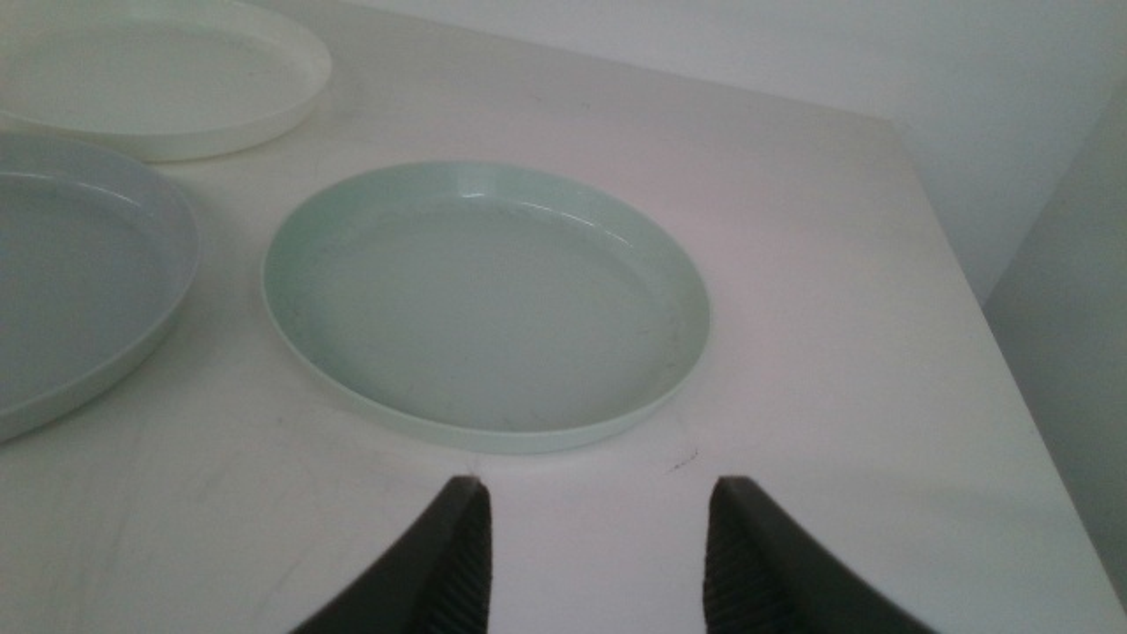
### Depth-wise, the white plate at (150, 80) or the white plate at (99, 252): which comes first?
The white plate at (99, 252).

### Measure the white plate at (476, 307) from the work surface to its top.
17 millimeters.

